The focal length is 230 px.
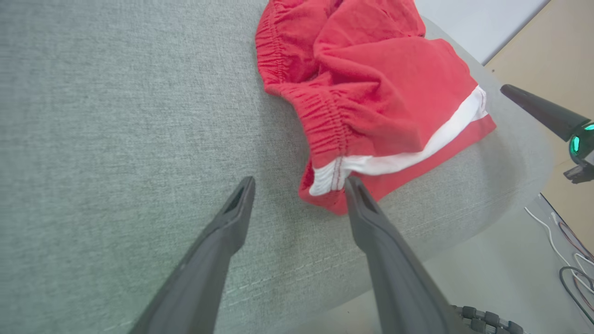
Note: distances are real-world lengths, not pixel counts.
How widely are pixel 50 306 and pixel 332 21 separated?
0.210 metres

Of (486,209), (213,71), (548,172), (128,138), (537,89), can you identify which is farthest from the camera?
(537,89)

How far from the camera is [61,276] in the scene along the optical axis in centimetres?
8.5

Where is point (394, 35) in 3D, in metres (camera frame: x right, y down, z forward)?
(0.079, -0.115, 0.180)

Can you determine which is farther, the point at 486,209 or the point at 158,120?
the point at 486,209

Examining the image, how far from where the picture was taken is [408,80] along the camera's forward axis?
0.528ft

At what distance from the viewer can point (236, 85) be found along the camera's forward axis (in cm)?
15.0

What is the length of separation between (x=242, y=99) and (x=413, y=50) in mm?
131

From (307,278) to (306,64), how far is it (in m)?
0.143

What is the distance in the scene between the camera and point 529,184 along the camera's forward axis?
0.309m

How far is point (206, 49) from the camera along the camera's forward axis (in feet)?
0.498

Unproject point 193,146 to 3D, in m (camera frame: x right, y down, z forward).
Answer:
(-0.057, -0.017, 0.123)

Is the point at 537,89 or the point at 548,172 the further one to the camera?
the point at 537,89

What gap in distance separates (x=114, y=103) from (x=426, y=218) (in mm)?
232

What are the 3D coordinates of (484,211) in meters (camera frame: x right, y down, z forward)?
(0.204, 0.038, 0.238)

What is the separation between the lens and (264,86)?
0.505 feet

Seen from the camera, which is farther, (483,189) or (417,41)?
(483,189)

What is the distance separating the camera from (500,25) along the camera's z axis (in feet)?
2.822

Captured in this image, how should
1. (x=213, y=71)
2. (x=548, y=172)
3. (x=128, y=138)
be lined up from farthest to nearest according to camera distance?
1. (x=548, y=172)
2. (x=213, y=71)
3. (x=128, y=138)

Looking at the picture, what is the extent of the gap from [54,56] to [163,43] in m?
0.056

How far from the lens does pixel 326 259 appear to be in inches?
5.53

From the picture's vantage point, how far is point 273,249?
4.95 inches

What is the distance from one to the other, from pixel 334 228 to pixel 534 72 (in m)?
1.311
